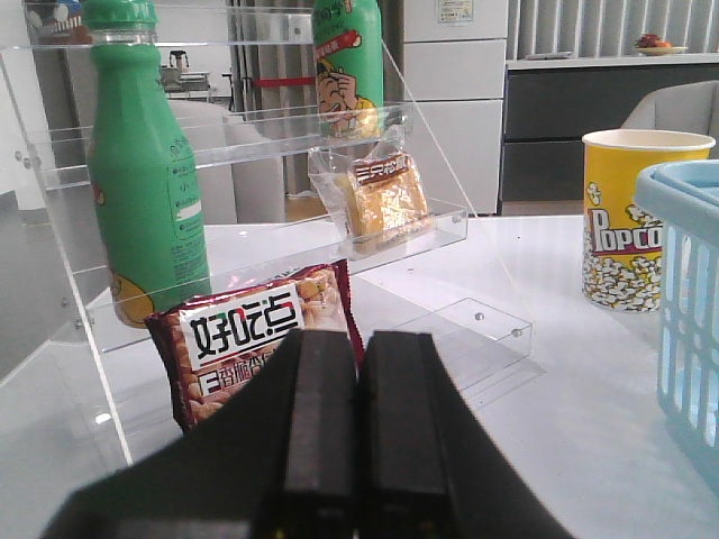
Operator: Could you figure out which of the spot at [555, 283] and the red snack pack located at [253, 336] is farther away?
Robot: The spot at [555, 283]
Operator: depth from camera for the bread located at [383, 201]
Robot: 47.7 centimeters
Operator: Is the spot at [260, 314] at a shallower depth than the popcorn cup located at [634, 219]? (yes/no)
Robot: Yes
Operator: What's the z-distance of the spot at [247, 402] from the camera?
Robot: 8.7 centimeters
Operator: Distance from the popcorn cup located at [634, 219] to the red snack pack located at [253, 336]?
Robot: 39.7 centimeters
